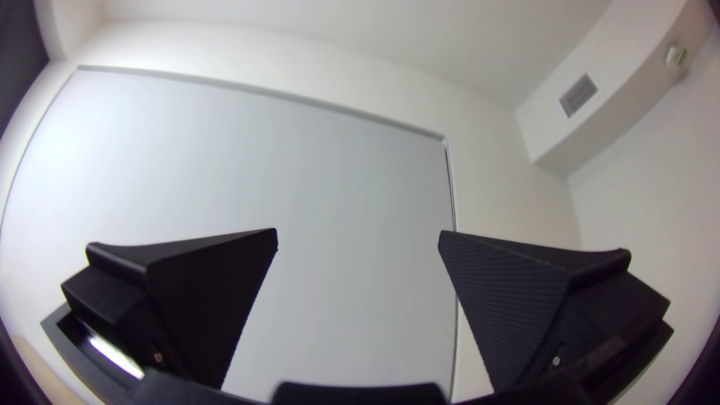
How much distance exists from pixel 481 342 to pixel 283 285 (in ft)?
1.898

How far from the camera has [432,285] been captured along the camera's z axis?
2.194ft

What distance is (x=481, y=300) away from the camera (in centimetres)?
7.1

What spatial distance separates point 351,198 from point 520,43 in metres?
1.010

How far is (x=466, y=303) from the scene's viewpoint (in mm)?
81

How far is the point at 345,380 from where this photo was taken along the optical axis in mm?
477

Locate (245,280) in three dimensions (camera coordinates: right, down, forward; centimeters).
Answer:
(-3.9, 3.8, 7.7)

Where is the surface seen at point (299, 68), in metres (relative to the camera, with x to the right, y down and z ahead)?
(-0.220, -0.383, 0.891)

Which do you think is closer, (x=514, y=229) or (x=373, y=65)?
(x=514, y=229)

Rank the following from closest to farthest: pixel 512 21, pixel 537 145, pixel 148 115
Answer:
pixel 148 115, pixel 512 21, pixel 537 145

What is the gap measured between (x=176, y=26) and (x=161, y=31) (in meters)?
0.079

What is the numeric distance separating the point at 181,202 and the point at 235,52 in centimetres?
61.9

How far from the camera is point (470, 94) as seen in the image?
1168 millimetres

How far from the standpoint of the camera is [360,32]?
0.991 m

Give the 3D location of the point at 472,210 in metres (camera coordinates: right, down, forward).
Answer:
(0.391, 0.135, 0.823)

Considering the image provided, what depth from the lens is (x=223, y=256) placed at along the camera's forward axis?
6.7 cm

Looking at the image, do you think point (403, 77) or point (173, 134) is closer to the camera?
point (173, 134)

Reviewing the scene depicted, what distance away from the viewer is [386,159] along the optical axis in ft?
2.702

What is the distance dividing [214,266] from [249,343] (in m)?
0.583

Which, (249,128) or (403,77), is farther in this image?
(403,77)

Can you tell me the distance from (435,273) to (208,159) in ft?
2.388

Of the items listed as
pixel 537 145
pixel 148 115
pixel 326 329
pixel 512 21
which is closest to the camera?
pixel 326 329

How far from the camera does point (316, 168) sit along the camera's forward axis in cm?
73.3
